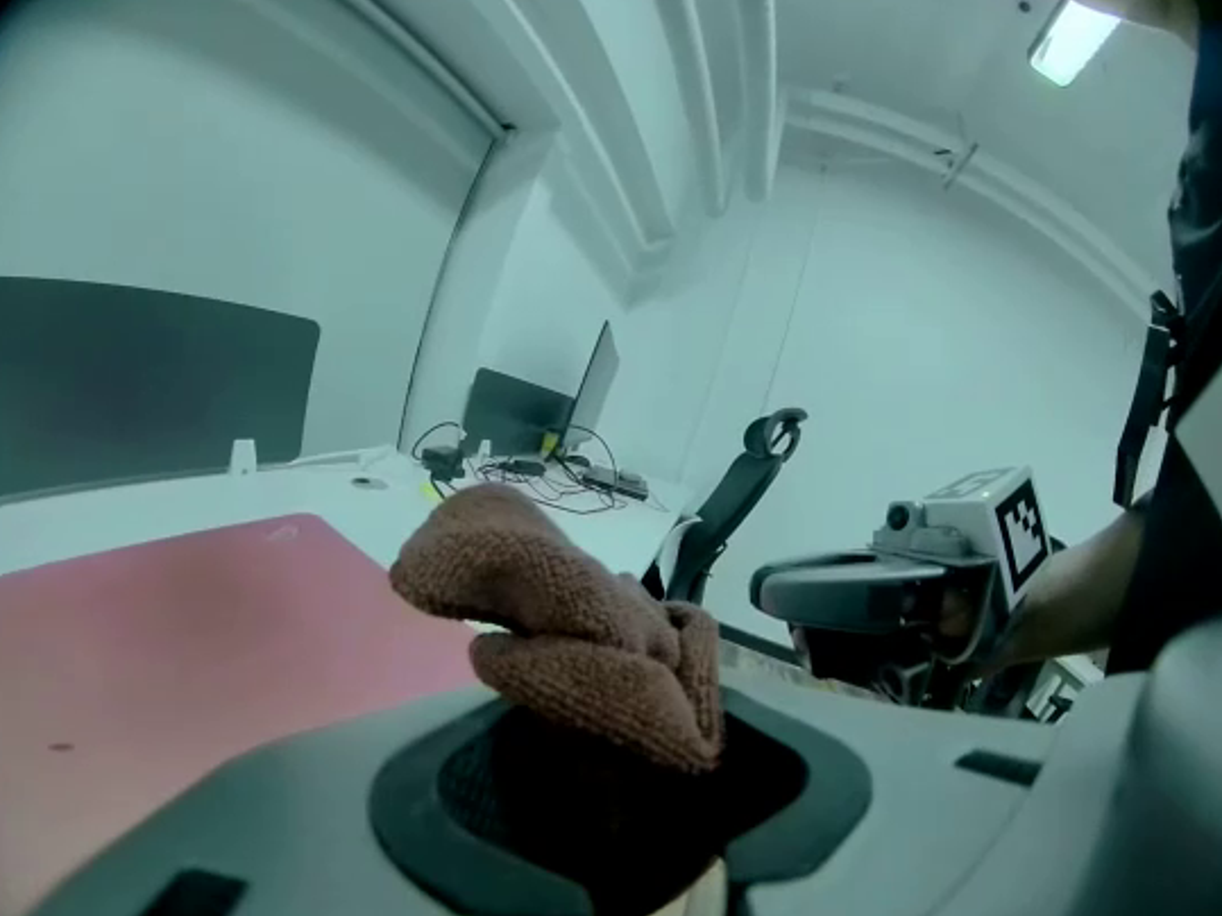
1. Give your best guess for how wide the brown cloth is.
32 millimeters
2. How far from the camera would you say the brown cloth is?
64 millimeters
